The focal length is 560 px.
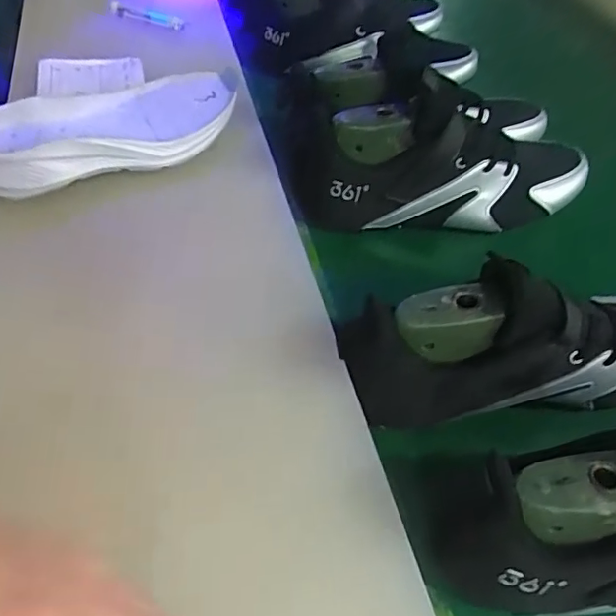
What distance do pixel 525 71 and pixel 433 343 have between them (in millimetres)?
581

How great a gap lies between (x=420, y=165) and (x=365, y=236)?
0.081 m

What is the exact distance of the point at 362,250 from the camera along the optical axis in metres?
0.533

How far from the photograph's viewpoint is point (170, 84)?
513 millimetres

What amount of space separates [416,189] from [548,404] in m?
0.208

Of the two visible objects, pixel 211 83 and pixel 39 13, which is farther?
pixel 39 13

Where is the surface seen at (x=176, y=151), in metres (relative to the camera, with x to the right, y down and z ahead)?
(-0.109, -0.131, 0.465)

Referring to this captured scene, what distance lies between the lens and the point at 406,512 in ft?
1.215

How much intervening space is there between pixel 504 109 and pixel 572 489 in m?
0.412

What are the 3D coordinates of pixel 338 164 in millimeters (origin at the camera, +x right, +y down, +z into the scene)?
(26, -123, 478)

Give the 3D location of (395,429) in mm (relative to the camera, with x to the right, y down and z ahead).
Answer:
(61, 86, 393)

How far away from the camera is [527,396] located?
370 mm

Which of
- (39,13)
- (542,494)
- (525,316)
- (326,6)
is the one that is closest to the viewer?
(542,494)

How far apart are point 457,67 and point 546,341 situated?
42.7 centimetres

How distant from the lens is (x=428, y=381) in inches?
13.85

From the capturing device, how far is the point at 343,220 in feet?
1.655

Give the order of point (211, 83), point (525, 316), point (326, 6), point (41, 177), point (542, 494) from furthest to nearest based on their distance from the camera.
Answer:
point (326, 6) → point (211, 83) → point (41, 177) → point (525, 316) → point (542, 494)

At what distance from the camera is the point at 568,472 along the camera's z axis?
0.274 metres

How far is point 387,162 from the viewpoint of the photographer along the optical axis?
47.4 cm

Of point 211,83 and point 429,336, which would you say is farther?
point 211,83

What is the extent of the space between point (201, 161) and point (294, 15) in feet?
0.986

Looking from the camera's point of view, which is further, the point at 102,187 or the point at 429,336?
the point at 102,187

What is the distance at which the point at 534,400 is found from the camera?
38.0 cm
